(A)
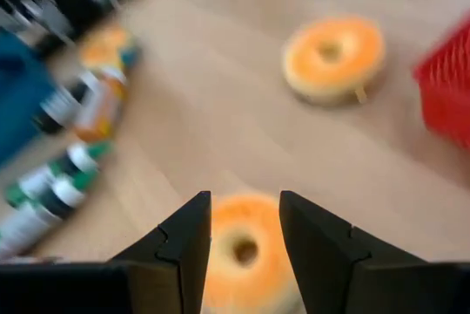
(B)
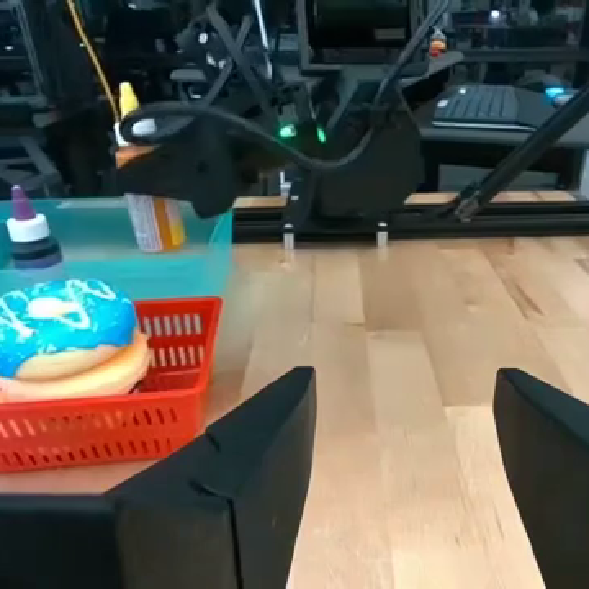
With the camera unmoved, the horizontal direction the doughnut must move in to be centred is right.
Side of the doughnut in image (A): right.
